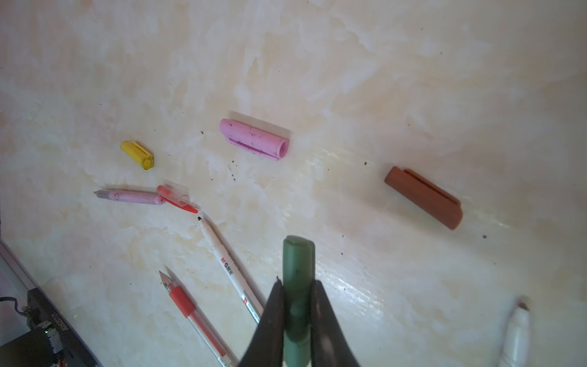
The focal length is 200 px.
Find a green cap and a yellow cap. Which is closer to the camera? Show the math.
Green cap: pixel (298, 257), depth ≈ 8.4 cm
Yellow cap: pixel (138, 153), depth ≈ 20.9 cm
Comparison: 8.4 < 20.9
Closer to the camera: green cap
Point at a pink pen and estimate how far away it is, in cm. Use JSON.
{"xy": [130, 194], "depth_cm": 22.1}
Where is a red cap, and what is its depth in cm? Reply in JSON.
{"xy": [176, 198], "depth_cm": 20.0}
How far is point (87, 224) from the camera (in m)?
0.280
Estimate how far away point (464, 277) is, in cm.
11.8
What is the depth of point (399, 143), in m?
0.124
